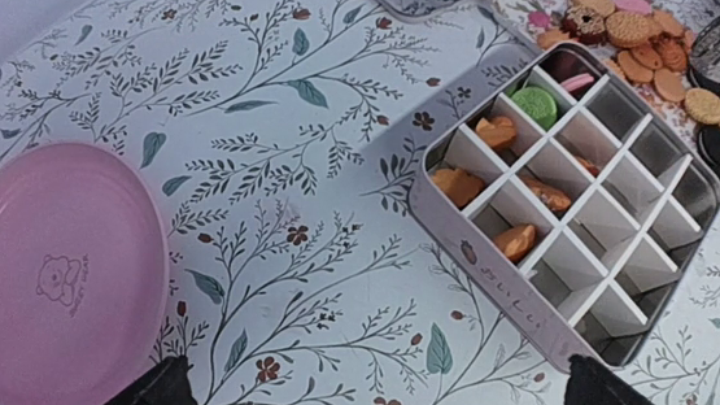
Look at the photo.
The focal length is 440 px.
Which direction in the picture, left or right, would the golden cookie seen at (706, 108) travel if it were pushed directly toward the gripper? Left.
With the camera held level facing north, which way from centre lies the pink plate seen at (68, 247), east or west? West.
